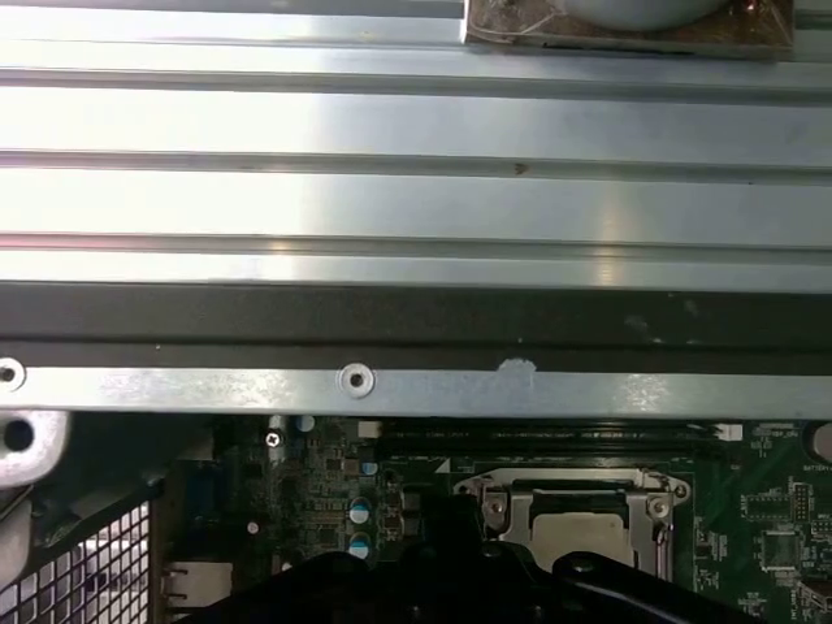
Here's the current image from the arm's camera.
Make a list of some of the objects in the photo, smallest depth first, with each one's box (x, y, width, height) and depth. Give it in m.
green computer motherboard: [220, 417, 612, 206]; 0.223 m
clear plastic box: [465, 0, 329, 60]; 0.246 m

